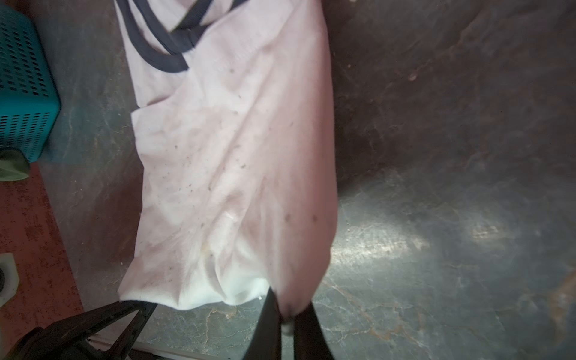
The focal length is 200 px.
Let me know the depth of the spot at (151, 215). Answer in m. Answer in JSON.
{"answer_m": 0.224}
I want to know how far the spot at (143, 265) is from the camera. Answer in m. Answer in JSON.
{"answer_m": 0.200}
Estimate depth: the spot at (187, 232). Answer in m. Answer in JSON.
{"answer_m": 0.202}
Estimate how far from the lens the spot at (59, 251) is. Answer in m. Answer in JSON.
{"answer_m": 0.569}
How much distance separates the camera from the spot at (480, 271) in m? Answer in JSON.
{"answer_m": 0.123}
